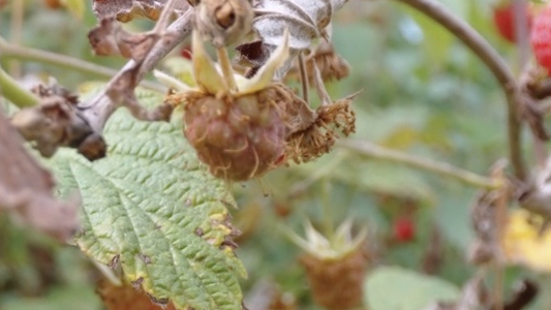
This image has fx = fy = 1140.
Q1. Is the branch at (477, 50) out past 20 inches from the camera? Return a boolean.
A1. False

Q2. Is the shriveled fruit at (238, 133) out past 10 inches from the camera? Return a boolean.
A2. False

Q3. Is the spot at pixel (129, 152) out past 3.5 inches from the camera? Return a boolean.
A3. True

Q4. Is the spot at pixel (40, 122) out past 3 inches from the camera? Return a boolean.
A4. True

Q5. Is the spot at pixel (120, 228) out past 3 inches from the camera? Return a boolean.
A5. True

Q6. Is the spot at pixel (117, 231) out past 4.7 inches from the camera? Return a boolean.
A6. True

